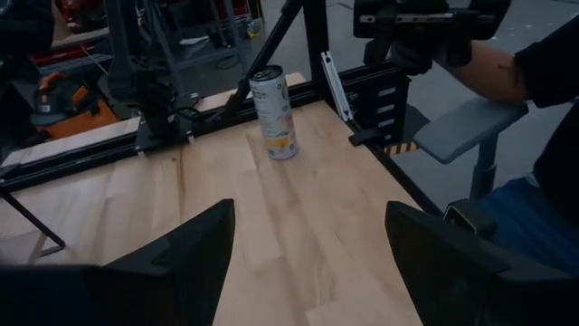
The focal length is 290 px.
If you push the black controller sideways from its right side, as seen from the camera, does it move away from the gripper or toward the gripper? toward the gripper
Would cropping away the right half of the photo leave the black controller in it? no
